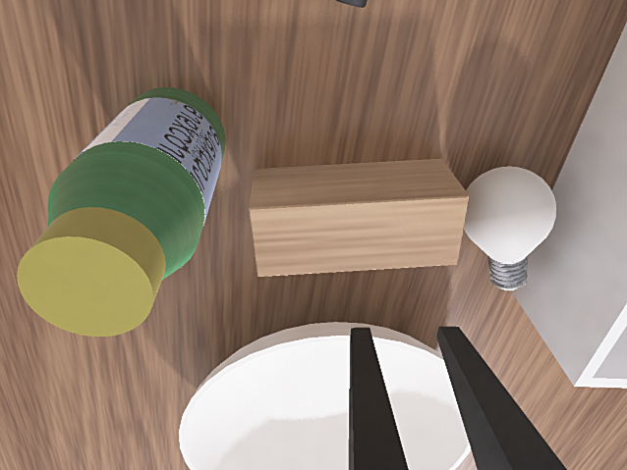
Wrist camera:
How far off is the bulb located at (509, 221) from the bottle located at (125, 215)?
5.5 inches
is the bottle located at (125, 215) nearer to camera compared to pixel (613, 215)
Answer yes or no.
Yes
What depth would a depth sensor at the camera report for pixel (601, 328)?
6.9 inches
I need to know: is the bulb located at (509, 221) over 10 inches from the camera? Answer yes or no.
No
Which sits in front relative to the camera, the bowl located at (311, 403) or the block located at (356, 217)?
The block
Depth of pixel (543, 216) from the viewer?
6.9 inches
